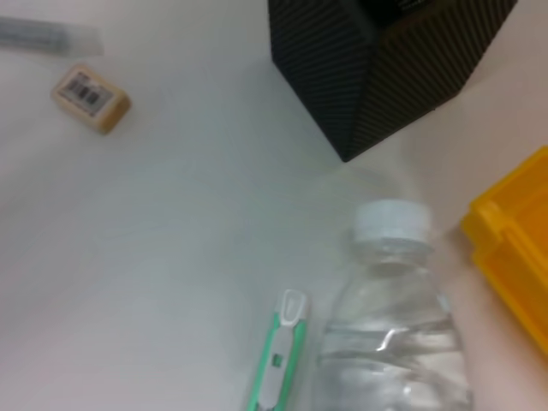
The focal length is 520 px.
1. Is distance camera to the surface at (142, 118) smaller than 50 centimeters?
Yes.
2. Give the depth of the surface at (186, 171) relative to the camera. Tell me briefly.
Roughly 25.9 centimeters from the viewpoint.
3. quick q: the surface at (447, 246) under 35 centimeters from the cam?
Yes.
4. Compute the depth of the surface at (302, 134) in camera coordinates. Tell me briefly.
The depth is 26.4 centimeters.
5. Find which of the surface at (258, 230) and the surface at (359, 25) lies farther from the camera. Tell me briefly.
It would be the surface at (258, 230).
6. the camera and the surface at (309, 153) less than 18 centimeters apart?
No.
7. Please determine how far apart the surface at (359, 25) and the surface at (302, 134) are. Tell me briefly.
Around 10.2 centimeters, point to point.
